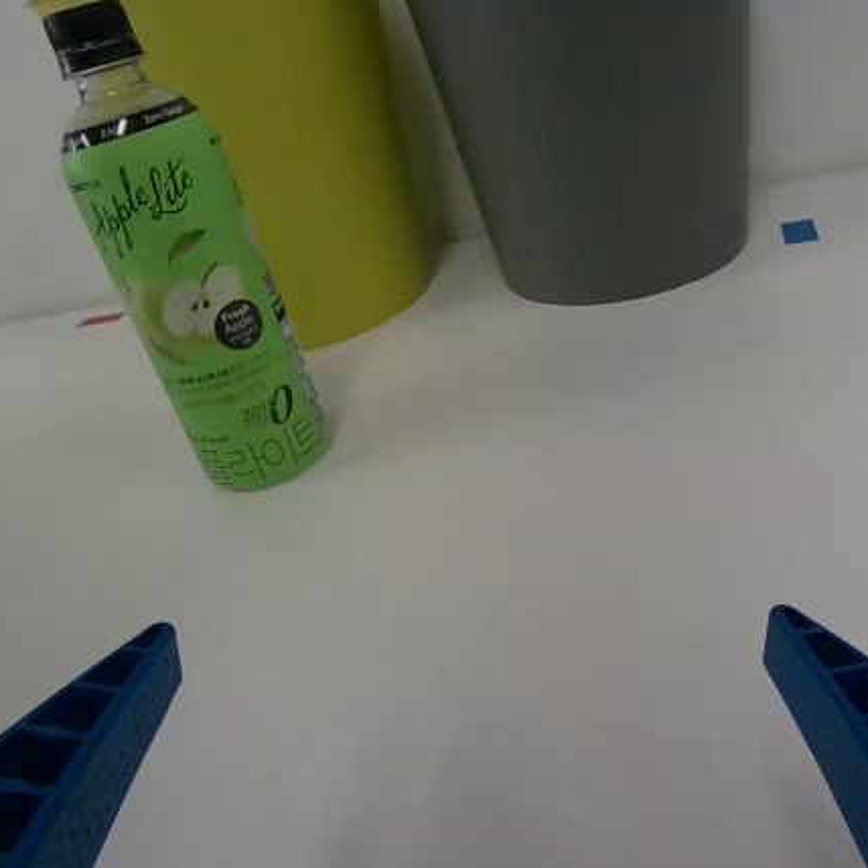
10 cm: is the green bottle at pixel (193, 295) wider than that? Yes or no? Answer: No
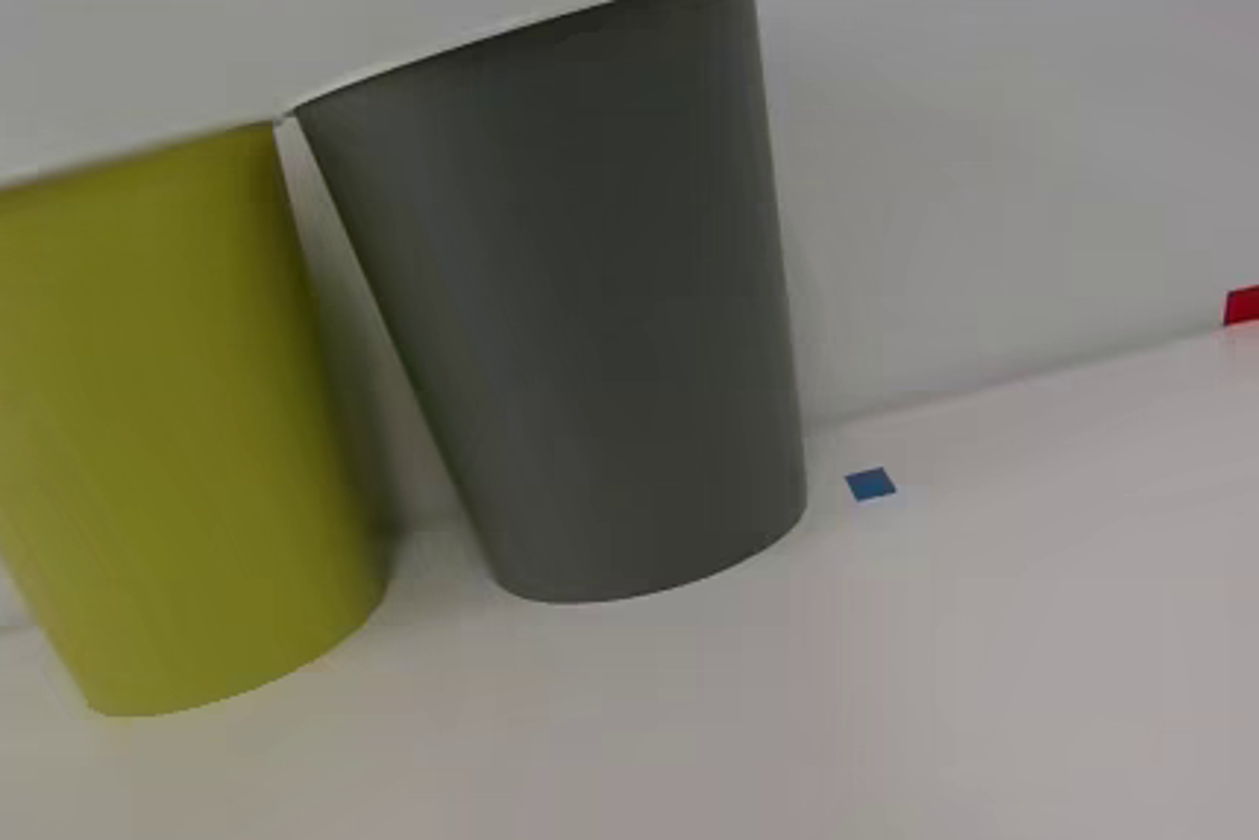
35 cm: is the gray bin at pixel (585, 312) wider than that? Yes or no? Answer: No
